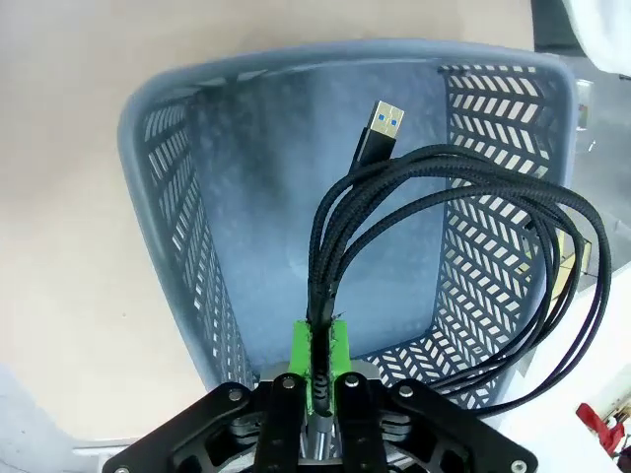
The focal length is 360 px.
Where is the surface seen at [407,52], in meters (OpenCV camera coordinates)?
(0.037, -0.076, 0.125)

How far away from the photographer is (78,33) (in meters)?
0.171

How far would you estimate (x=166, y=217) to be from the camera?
13.8 cm

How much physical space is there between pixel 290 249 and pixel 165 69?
167 millimetres

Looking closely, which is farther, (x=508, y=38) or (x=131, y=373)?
(x=131, y=373)

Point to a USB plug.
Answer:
(381, 133)

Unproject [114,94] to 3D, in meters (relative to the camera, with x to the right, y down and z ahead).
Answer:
(-0.136, -0.101, 0.200)

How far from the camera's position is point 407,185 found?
0.286 meters

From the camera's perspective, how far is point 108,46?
18.4cm

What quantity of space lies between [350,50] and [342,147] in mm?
140

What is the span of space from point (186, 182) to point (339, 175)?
4.68 inches

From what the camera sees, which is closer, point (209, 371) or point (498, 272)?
point (209, 371)

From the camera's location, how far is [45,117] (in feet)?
0.624

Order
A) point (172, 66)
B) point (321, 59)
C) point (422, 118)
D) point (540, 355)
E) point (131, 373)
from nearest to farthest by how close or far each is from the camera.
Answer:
point (321, 59)
point (172, 66)
point (422, 118)
point (131, 373)
point (540, 355)

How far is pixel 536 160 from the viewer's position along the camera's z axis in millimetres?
187

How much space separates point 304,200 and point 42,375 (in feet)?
1.086

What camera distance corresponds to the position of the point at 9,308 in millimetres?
241

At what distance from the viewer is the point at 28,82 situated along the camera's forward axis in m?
0.173

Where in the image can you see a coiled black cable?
(465,194)
